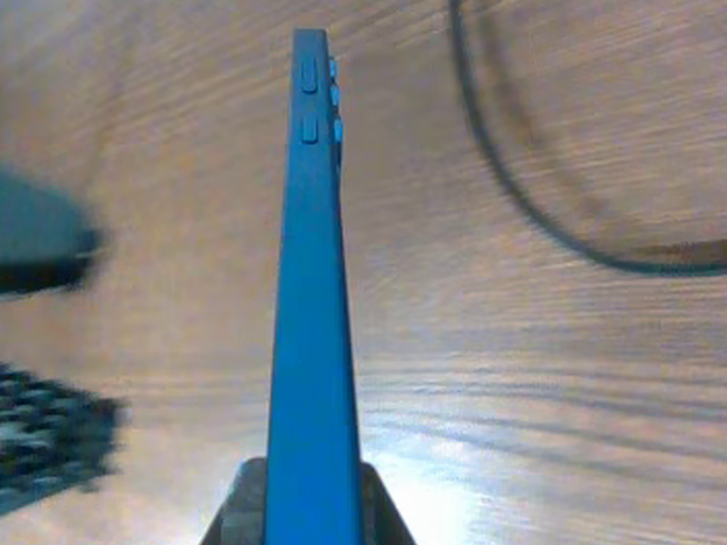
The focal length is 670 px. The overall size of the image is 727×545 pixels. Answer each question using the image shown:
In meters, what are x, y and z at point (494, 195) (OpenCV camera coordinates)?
(0.048, -0.029, 0.250)

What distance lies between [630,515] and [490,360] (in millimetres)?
68

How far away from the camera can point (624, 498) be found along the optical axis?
0.744 ft

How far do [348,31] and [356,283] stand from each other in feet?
0.363

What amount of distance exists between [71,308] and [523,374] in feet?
1.171

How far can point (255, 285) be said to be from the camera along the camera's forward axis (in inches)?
13.43

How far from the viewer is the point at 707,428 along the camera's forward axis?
20.9cm

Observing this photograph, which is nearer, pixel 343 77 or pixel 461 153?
pixel 461 153

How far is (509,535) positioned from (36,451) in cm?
19.2

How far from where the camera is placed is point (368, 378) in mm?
296

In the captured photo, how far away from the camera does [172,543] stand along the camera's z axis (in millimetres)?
409

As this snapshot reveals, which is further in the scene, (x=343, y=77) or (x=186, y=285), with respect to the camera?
(x=186, y=285)

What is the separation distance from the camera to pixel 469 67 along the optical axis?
252 mm

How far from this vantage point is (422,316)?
275mm

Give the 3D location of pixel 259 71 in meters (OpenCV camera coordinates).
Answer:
(-0.052, -0.101, 0.330)

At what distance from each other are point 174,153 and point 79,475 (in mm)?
293

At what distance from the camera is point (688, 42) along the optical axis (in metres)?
0.203

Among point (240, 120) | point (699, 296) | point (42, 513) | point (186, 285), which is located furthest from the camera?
point (42, 513)

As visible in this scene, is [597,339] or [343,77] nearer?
[597,339]

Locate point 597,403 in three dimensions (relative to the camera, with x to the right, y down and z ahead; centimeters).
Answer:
(7.8, 4.4, 23.0)

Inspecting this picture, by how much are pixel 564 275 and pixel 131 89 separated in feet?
0.982

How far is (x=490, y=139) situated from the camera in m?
0.249

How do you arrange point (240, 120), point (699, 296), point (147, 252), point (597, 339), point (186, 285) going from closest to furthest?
point (699, 296) < point (597, 339) < point (240, 120) < point (186, 285) < point (147, 252)
